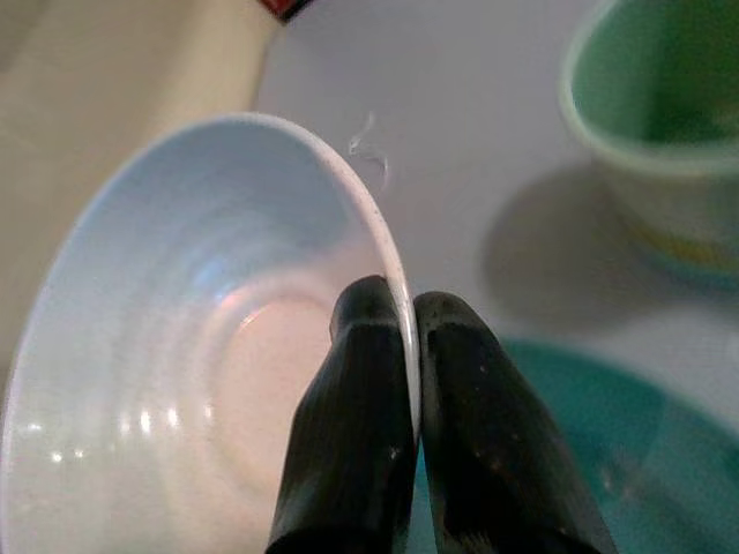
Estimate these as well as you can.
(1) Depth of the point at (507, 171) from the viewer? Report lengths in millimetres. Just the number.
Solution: 249
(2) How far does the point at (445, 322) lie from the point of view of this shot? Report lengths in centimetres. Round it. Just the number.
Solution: 7
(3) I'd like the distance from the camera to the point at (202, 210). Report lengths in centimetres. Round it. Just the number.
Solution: 15
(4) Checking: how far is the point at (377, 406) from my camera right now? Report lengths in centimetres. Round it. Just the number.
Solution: 6
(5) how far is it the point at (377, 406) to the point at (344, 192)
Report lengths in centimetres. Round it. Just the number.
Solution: 5
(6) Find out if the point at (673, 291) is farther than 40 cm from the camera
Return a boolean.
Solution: false
